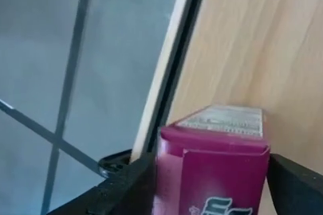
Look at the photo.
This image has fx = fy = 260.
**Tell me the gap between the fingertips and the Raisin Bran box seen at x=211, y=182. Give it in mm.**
20

